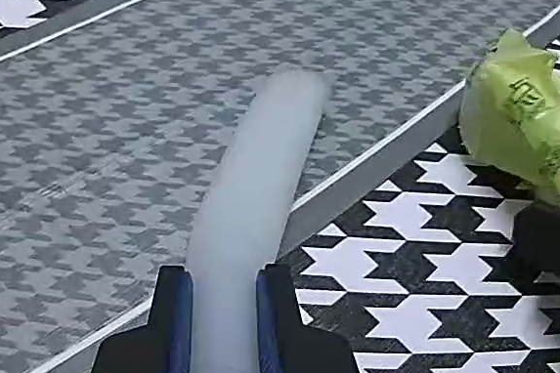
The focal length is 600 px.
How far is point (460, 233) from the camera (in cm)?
15.9
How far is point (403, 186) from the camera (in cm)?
17.0
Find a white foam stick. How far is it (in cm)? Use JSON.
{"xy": [246, 208], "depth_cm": 14.0}
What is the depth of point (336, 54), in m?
0.21
